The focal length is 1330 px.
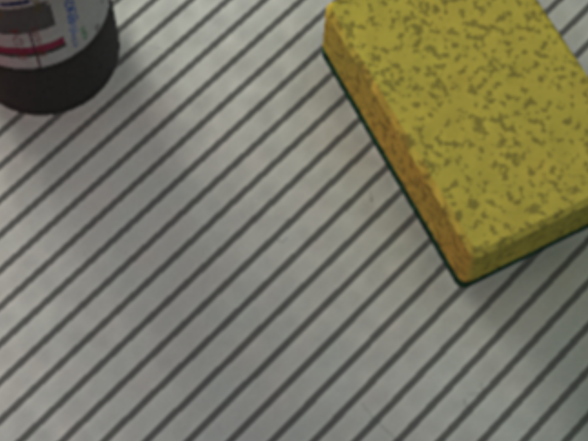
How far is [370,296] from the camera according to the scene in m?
0.501

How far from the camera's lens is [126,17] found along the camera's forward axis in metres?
0.541

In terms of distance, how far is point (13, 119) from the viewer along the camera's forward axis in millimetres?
523

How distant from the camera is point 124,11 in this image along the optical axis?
54.2 cm

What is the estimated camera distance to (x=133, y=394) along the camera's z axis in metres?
0.485

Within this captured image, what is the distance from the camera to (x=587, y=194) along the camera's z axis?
1.567 feet

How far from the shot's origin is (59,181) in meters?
0.514

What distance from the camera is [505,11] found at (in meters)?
0.504

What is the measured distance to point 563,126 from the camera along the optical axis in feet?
1.598
